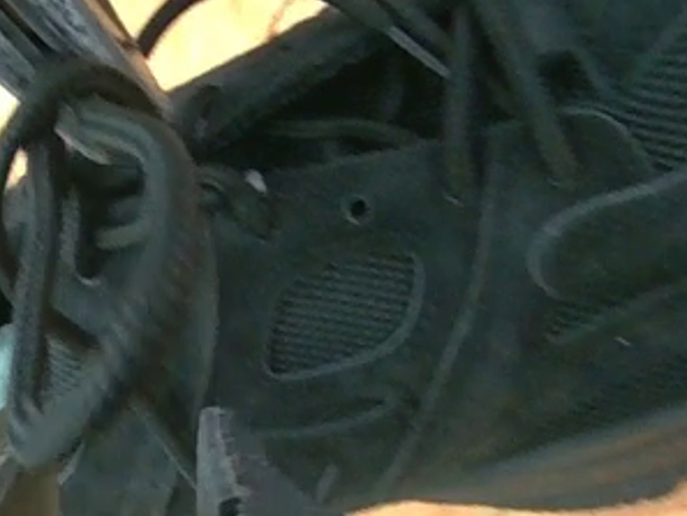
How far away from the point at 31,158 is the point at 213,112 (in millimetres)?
34

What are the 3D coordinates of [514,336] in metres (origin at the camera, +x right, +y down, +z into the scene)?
(0.026, 0.013, 0.164)

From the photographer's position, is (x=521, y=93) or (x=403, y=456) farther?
(x=403, y=456)

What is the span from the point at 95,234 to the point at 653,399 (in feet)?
0.314

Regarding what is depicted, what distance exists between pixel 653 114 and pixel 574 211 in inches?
0.67

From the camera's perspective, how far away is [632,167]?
0.499 feet

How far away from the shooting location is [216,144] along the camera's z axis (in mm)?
167

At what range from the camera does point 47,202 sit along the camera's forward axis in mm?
150

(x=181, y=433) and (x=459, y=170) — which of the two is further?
(x=181, y=433)

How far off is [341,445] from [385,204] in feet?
0.153

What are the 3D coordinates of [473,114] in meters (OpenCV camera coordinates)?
(0.018, -0.021, 0.155)

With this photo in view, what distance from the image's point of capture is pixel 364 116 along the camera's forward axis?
0.553ft

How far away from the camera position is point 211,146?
16.7 cm

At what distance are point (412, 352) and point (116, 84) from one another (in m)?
0.066

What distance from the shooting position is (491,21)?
15.5 cm

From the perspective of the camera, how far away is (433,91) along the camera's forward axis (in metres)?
0.166

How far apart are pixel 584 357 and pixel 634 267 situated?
0.018 meters

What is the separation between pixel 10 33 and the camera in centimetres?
12.6

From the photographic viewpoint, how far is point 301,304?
165mm

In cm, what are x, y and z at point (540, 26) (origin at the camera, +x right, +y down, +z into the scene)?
(2.8, -3.4, 15.7)
